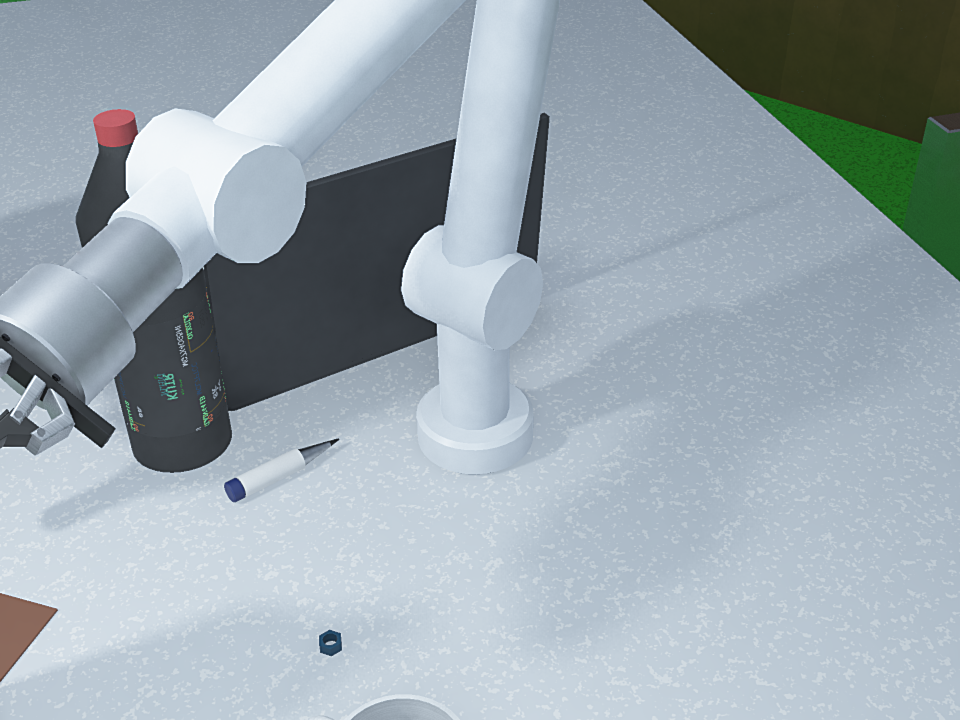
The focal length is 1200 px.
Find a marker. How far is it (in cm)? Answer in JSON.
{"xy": [273, 471], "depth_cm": 101.1}
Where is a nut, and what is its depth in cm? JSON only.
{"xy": [327, 638], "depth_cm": 88.2}
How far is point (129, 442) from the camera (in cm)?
106.8
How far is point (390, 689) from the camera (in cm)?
85.0
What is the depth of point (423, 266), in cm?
95.0
